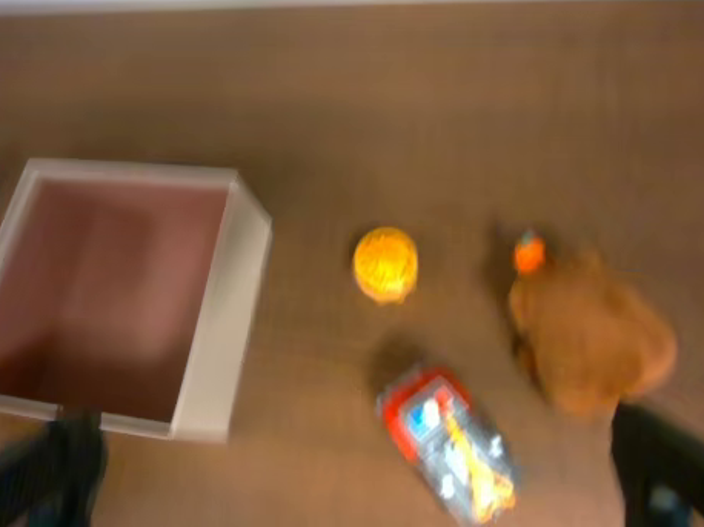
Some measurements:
Forward distance along the gripper's pointing direction, fingertips to the brown plush animal? Give it in metres. Digits only.
Answer:
0.187
Depth to the yellow toy @ 385,258, please. Give it in metres. Digits only.
Answer:
0.407
Is the yellow toy @ 385,258 on the left or right of the gripper as seen in the photo?
Answer:
right
Q: lateral offset of the brown plush animal from the end effector's fingertips. Give it in metres. Digits only. Count left as positive.
Answer:
-0.158
